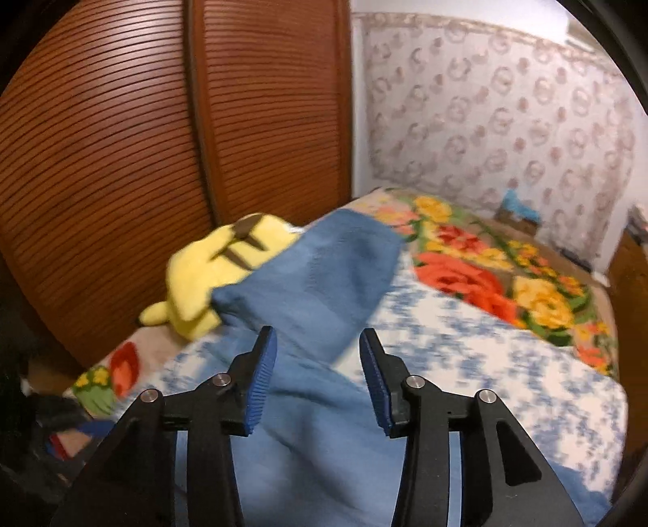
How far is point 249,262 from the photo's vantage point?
0.569 m

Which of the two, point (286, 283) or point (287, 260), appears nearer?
point (286, 283)

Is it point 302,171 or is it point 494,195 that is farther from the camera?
point 494,195

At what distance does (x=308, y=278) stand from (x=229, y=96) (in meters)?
0.634

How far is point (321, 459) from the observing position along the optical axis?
0.500ft

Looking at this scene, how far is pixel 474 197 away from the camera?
159.0cm

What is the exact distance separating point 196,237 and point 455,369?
2.540ft

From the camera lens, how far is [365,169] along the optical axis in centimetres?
210.2

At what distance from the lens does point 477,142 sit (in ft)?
4.435

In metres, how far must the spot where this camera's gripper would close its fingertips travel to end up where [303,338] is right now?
0.125

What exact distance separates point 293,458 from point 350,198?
1.303 metres

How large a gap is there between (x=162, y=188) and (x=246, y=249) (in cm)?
32.4

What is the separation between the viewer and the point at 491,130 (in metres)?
1.228

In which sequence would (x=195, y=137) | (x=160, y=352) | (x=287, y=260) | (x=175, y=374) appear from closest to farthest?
(x=175, y=374) → (x=287, y=260) → (x=160, y=352) → (x=195, y=137)

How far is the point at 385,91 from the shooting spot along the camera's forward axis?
1.555m

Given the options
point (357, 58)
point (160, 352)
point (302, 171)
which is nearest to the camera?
point (160, 352)

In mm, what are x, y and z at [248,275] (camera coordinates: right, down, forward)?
(-88, 9, 309)

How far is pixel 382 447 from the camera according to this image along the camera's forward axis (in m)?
0.158

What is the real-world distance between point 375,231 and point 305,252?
0.109 meters

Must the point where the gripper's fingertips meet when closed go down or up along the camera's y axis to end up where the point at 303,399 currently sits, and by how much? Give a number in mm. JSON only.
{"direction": "down", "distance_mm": 68}

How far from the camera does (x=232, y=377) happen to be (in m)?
0.078

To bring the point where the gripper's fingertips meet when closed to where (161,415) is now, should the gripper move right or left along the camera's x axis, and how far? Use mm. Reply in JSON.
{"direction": "left", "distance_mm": 50}

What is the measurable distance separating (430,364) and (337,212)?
271 mm

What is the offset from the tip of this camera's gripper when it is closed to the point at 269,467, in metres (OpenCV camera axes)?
(-0.039, 0.117, 0.015)

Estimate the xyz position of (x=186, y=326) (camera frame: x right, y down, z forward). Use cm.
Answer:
(-29.2, 13.0, 49.0)

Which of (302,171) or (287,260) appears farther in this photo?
(302,171)

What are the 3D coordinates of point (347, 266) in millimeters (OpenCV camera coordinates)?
(41, -3, 342)
